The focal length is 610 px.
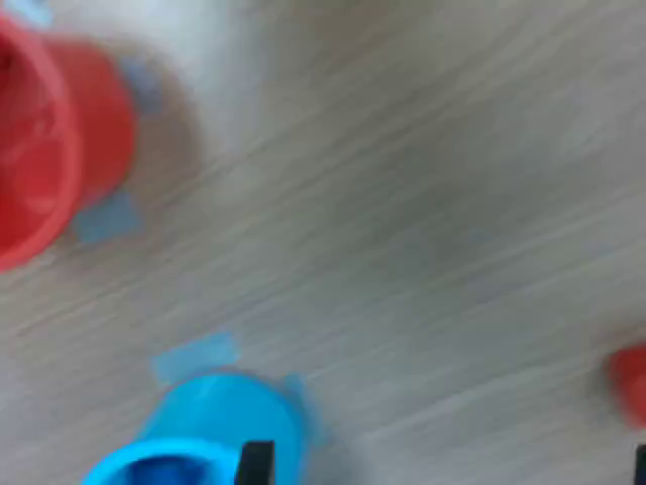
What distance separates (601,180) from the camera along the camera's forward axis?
0.272 m

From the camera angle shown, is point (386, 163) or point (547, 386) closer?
point (386, 163)

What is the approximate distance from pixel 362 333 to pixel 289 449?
64 millimetres

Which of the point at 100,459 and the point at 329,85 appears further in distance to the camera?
the point at 100,459

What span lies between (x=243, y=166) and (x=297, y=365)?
0.104 meters

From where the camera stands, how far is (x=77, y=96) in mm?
212

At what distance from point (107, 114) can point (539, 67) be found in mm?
176

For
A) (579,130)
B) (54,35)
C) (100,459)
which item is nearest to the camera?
(54,35)

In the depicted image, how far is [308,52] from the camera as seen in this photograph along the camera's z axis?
265 millimetres

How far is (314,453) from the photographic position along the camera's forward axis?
326 millimetres

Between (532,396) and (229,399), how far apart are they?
148mm

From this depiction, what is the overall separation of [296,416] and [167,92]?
0.166 m

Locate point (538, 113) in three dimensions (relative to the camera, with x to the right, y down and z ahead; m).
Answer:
(0.092, -0.056, 0.266)

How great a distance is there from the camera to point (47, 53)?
20.5cm

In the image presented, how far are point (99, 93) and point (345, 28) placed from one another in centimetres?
10.3

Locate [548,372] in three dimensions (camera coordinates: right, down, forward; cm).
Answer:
(11.0, 6.2, 30.2)

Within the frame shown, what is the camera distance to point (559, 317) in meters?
0.293

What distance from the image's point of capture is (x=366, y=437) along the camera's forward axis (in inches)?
12.63

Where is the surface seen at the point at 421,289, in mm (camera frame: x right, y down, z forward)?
(47, 21, 294)

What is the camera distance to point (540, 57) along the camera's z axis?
10.19 inches

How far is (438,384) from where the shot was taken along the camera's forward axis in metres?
0.309

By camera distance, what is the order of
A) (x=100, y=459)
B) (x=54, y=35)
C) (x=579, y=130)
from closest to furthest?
(x=54, y=35), (x=579, y=130), (x=100, y=459)
